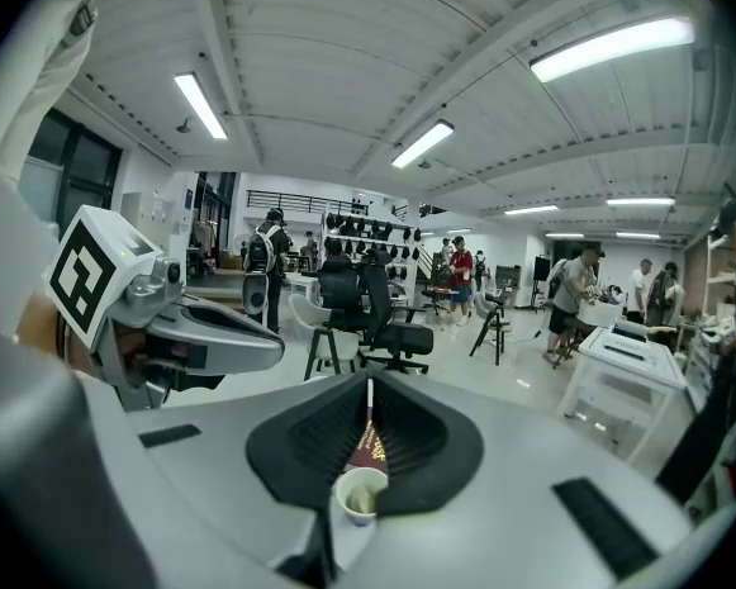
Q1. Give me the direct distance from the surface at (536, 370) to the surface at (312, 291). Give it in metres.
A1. 2.89

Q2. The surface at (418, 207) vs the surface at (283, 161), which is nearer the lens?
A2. surface at (283, 161)

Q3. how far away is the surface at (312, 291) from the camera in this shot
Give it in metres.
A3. 2.31

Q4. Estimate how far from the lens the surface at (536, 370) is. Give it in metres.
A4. 1.74

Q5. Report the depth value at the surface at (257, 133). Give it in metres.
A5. 2.08

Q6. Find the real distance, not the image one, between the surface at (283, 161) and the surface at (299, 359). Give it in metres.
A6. 3.58

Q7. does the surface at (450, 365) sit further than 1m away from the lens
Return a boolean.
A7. True

